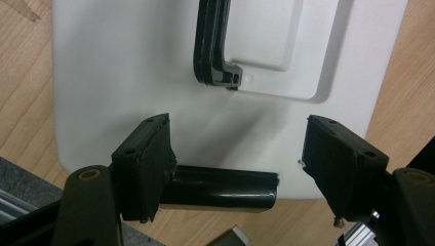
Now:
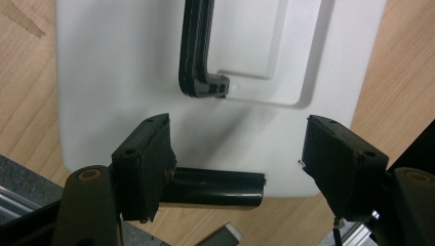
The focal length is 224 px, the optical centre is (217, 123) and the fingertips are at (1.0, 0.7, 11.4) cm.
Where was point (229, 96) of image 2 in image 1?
[241, 88]
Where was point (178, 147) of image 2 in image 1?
[180, 146]
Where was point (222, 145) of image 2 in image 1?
[233, 142]
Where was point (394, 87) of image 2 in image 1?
[412, 83]
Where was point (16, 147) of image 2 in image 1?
[7, 142]
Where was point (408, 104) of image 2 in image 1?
[426, 101]
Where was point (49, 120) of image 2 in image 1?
[43, 113]
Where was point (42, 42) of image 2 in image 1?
[37, 27]
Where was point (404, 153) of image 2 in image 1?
[420, 153]
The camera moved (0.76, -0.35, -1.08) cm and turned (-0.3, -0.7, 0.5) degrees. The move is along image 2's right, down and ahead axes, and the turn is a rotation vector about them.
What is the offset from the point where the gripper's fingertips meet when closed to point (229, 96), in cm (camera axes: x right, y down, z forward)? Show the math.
Same point in image 1: (241, 88)
Lens distortion: small
Without the rotation = (241, 88) rotated by (0.3, 0.7, -0.5) degrees = (243, 87)
Shift in x = 243 - 229 = 14 px
Pixels from centre = 243 - 217 = 26 px
Depth = (focal length · move right - pixels from centre · move ahead) / shift = (224 · 0.76 - 26 · (-1.08)) / 14 = (170.24 - (-28.08)) / 14 = 198.32 / 14 = 14.2 cm
Right of the camera = (x - centre x) · depth / focal length = (229 - 217) · 14.2 / 224 = 0.8 cm
Down from the camera = (y - centre y) · depth / focal length = (96 - 123) · 14.2 / 224 = -1.7 cm
Offset = (right, down, depth) - fingertips = (0.8, -1.7, 14.2) - (1.0, 0.7, 11.4) = (-0.2, -2.4, 2.8) cm
Between the fingers? no
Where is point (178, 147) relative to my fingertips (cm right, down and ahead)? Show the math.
Same point in image 1: (180, 146)
Lens distortion: small
Without the rotation = (180, 146) rotated by (0.3, 0.7, -0.5) degrees = (183, 145)
Shift in x = 183 - 178 = 5 px, too small to triangulate
Depth ≈ 13.3 cm
Right of the camera = (x - centre x) · depth / focal length = (178 - 217) · 13.3 / 224 = -2.3 cm
Down from the camera = (y - centre y) · depth / focal length = (147 - 123) · 13.3 / 224 = 1.4 cm
Offset = (right, down, depth) - fingertips = (-2.3, 1.4, 13.3) - (1.0, 0.7, 11.4) = (-3.3, 0.7, 1.9) cm
Between the fingers? no
